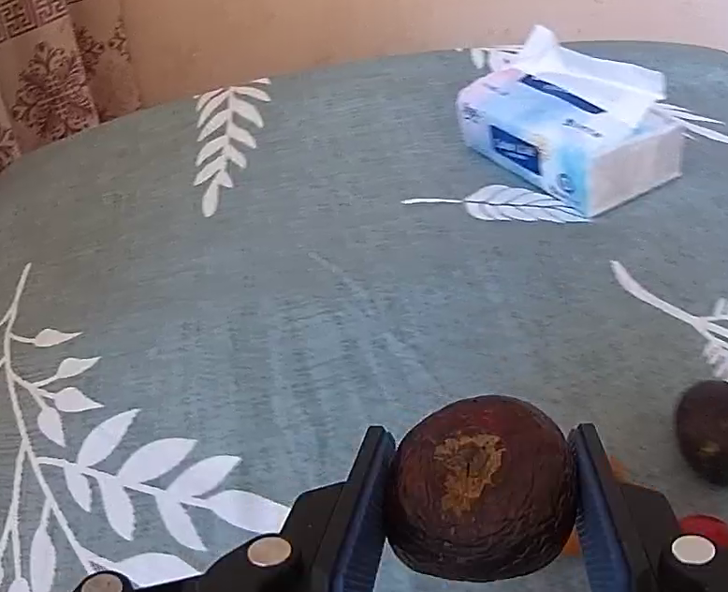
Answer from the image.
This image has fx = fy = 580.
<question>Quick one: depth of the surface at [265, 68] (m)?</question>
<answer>1.027 m</answer>
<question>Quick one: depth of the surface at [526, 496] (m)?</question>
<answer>0.094 m</answer>
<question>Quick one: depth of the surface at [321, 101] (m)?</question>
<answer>0.439 m</answer>
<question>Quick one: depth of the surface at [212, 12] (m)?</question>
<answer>0.949 m</answer>
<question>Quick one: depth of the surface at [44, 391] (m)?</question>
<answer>0.263 m</answer>
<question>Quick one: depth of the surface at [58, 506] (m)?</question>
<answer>0.214 m</answer>
